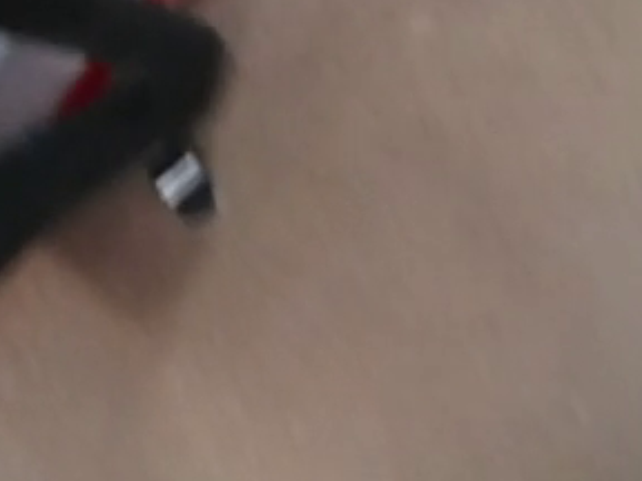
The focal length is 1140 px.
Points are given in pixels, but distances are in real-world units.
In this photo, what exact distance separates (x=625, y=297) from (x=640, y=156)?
20mm

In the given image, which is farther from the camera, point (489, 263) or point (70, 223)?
point (70, 223)

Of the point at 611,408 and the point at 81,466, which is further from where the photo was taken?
the point at 81,466

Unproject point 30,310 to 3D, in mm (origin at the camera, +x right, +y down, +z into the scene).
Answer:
(-48, 11, 184)

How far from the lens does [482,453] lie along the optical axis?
0.15 meters

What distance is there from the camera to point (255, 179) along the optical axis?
17.7 cm

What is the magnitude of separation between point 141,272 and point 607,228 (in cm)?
7.3

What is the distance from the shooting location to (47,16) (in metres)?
0.13

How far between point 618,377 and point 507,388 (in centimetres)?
1.6

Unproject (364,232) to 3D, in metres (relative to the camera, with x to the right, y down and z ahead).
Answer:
(0.006, -0.001, 0.169)

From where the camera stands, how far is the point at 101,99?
0.541 feet

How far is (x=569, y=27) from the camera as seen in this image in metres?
0.17

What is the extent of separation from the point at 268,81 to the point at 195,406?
52 mm

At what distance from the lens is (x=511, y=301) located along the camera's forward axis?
0.16 m

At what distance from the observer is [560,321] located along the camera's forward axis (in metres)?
0.16

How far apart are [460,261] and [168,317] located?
47 mm

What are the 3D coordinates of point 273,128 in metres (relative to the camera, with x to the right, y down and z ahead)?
(-0.008, -0.018, 0.178)

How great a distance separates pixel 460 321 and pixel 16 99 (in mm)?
83

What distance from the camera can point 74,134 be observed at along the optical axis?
0.16 m

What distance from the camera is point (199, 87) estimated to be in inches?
6.83
